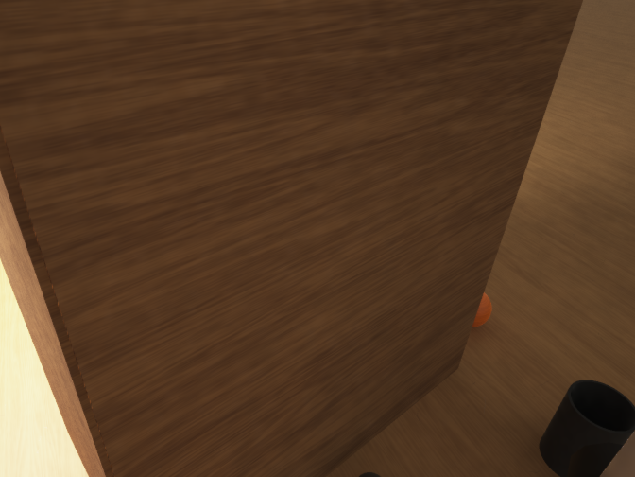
**Question:** I'd like the distance from the camera to the mug at column 583, row 432. (Unit: m)
**Answer:** 0.565

**Question:** How far off is the mug at column 583, row 432 from pixel column 298, row 321? (Unit: m)
**Answer:** 0.396

**Question:** Tell me the distance between pixel column 309, row 227 and pixel column 302, row 448. (Unit: m)
**Answer:** 0.280

**Question:** From where the camera is, is pixel column 474, row 356 the more distant one compared to pixel column 298, row 321?
**Answer:** Yes.

**Question:** How far would I have to move to get from pixel column 566, row 70 to pixel column 400, row 128 in a straight line? (Unit: m)
**Answer:** 2.302

